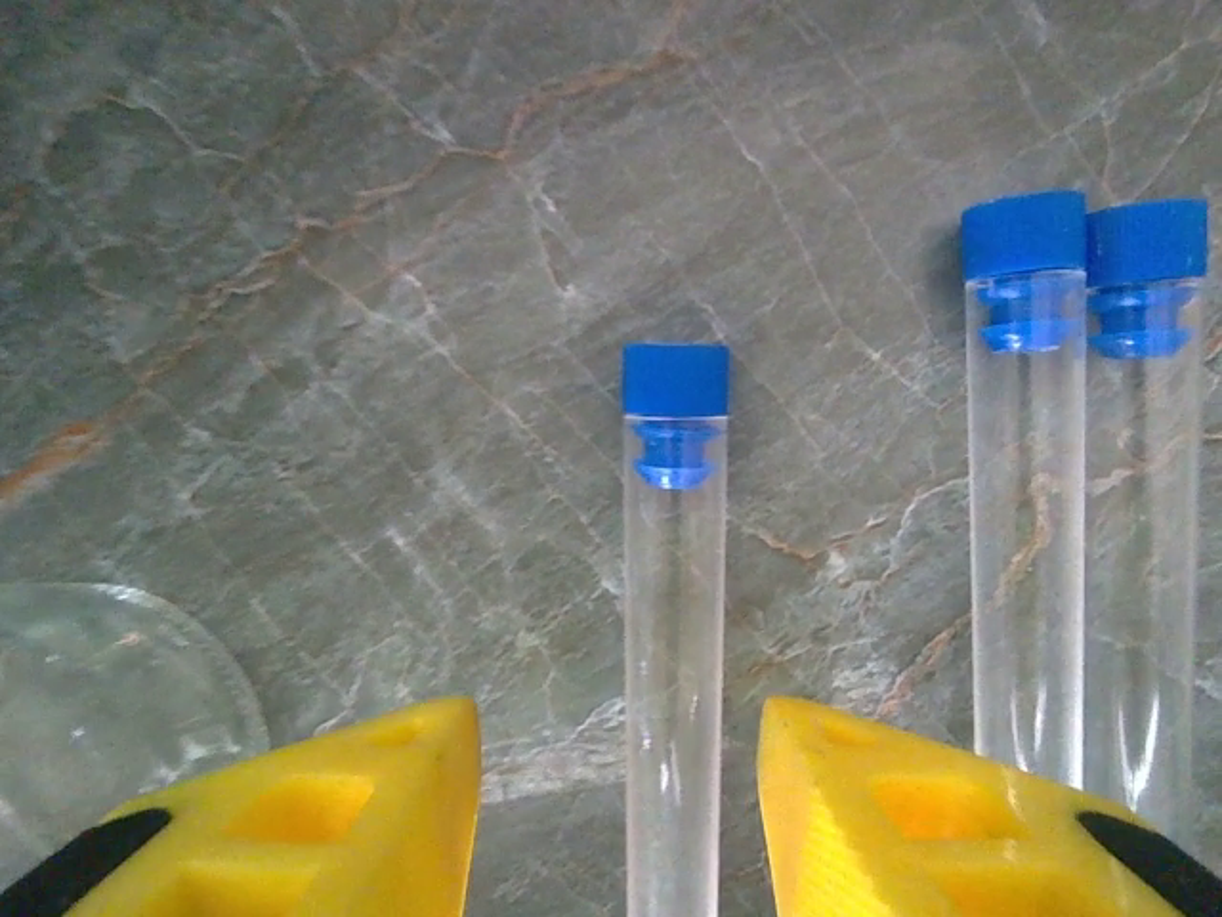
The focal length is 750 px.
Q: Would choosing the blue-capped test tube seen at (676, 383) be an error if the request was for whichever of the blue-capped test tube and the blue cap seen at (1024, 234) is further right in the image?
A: yes
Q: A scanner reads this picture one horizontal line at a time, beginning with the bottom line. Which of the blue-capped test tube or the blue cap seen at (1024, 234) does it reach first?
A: the blue-capped test tube
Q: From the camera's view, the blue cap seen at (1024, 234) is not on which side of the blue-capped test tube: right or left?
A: left
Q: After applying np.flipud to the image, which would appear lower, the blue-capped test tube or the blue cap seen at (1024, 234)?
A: the blue cap
